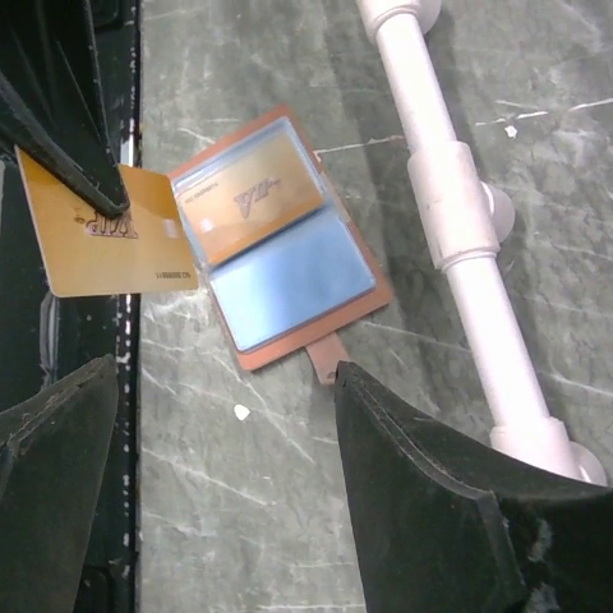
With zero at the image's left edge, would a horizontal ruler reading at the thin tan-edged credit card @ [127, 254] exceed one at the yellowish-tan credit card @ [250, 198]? No
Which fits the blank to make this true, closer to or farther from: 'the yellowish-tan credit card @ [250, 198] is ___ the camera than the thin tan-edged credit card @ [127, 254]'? Farther from
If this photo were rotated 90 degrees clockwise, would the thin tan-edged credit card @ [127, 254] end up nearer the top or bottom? Top
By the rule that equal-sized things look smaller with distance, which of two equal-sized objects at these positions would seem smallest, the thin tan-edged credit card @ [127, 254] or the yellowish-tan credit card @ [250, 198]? The yellowish-tan credit card
